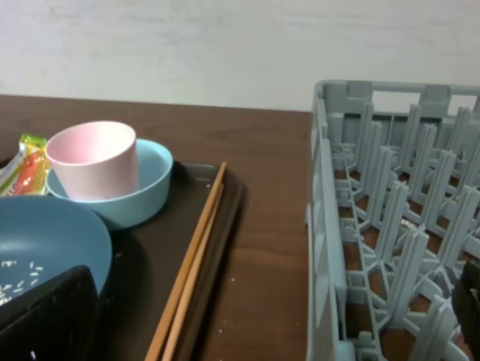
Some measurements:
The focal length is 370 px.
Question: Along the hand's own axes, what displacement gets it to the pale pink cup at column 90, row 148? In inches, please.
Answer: left by 6.8 in, then down by 2.4 in, then forward by 9.8 in

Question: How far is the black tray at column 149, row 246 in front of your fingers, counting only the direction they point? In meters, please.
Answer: 0.202 m

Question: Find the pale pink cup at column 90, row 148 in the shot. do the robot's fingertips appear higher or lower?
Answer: lower

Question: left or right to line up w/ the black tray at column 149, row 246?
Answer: left

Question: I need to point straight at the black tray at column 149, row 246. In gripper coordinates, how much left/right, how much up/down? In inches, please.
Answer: left by 4.4 in, then down by 5.5 in

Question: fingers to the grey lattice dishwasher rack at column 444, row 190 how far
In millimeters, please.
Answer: 284 mm

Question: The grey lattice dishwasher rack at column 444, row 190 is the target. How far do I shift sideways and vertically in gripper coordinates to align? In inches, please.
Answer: right by 6.2 in, then down by 3.5 in

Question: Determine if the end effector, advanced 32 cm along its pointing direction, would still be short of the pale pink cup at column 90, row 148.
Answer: no

